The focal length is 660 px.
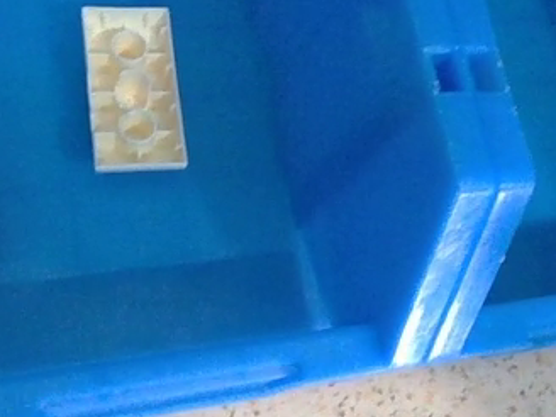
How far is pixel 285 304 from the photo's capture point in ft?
0.819

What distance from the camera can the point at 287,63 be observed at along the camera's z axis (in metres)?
0.258

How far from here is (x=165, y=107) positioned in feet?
0.793

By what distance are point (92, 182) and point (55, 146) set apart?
0.020 m

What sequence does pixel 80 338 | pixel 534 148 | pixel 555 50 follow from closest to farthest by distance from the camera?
pixel 80 338 < pixel 534 148 < pixel 555 50

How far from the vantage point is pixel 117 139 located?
0.234 m

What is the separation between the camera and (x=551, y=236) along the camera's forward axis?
0.293 metres

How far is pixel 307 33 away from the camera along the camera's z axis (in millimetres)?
238

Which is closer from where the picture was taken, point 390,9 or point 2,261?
point 390,9

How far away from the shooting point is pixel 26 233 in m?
0.235

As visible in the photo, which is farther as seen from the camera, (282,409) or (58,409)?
(282,409)

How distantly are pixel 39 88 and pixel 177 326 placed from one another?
0.348 feet

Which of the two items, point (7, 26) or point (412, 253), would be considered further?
point (7, 26)

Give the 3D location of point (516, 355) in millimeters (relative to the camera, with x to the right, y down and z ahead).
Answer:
(99, 61, 274)

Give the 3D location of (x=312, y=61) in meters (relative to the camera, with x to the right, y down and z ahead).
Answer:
(0.012, -0.050, 0.235)

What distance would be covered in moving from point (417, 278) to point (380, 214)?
0.026 m

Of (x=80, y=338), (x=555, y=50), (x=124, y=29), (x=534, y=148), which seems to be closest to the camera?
(x=80, y=338)

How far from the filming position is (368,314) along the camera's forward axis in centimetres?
20.6

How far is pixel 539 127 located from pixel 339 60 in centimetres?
14.2

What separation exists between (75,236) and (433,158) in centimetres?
13.6

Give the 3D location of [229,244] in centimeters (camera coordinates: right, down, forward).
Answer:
(-1.9, 1.4, 25.3)

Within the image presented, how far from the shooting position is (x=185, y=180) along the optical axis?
10.17 inches

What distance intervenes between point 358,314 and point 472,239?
0.057 metres
